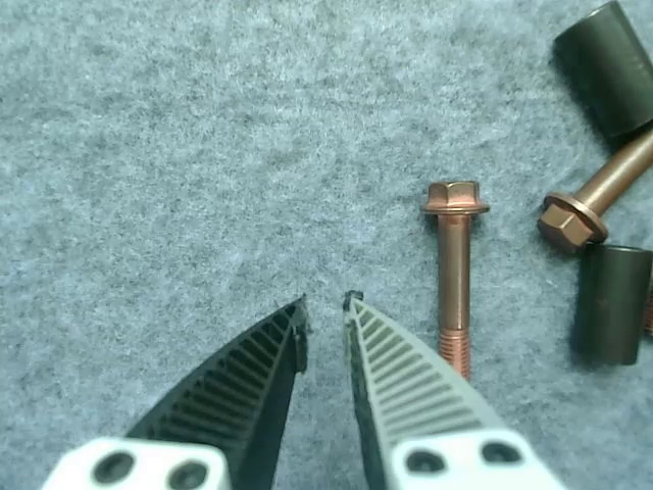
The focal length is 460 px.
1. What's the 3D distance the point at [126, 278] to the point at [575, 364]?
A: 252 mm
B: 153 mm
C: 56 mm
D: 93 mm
B
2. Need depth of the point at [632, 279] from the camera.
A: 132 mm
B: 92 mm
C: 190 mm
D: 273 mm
A
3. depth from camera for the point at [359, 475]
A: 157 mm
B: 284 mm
A
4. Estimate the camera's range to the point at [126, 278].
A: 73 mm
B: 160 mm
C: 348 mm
B
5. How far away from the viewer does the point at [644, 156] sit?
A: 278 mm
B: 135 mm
B
